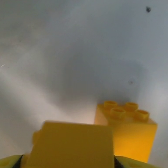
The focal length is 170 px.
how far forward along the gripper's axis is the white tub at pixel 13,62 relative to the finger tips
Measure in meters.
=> 0.052 meters from the fingertips.
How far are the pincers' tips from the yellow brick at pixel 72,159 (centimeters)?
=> That's about 1.4 centimeters.
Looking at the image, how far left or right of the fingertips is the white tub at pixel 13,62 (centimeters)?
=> Roughly 4.0 centimeters left.
